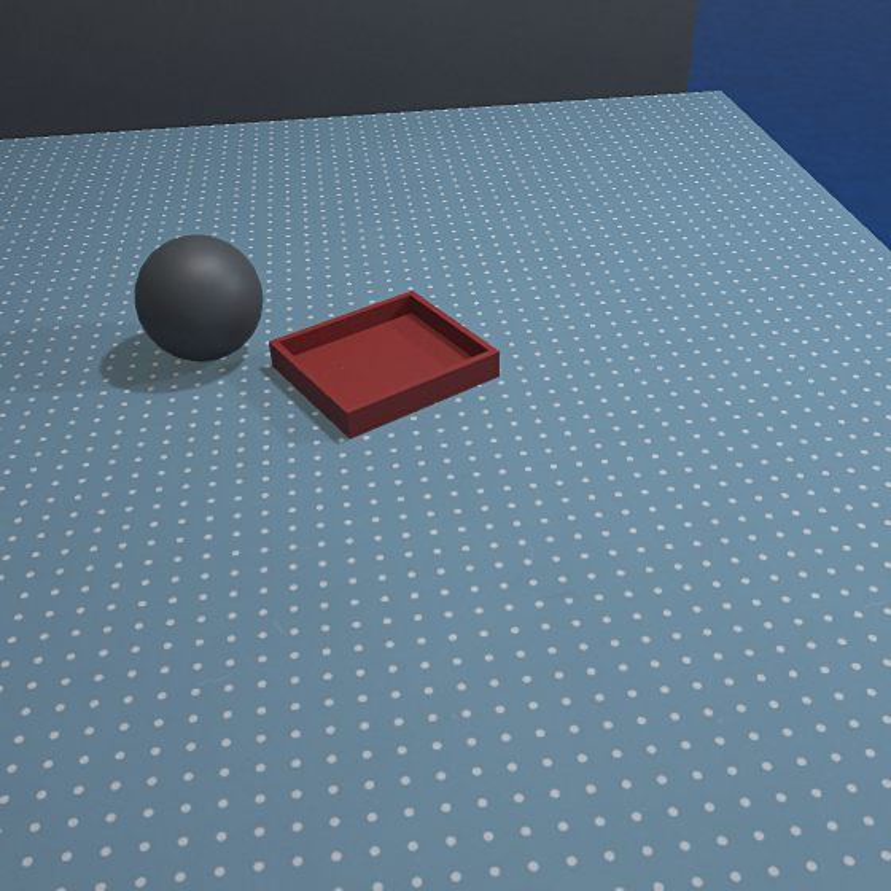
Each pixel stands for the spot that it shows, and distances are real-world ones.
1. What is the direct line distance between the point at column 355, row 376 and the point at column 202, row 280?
Approx. 9 cm.
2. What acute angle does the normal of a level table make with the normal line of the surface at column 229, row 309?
Approx. 78 deg.
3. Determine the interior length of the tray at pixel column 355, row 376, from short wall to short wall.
Approx. 8 cm.
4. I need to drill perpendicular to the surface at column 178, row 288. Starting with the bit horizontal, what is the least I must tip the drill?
Approx. 38 deg.
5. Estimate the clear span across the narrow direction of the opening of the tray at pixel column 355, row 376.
Approx. 7 cm.
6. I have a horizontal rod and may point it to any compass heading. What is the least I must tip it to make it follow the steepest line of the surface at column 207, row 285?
Approx. 52 deg.
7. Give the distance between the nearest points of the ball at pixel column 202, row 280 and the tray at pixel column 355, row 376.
Approx. 1 cm.
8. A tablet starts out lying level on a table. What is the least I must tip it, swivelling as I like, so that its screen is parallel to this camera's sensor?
Approx. 53 deg.
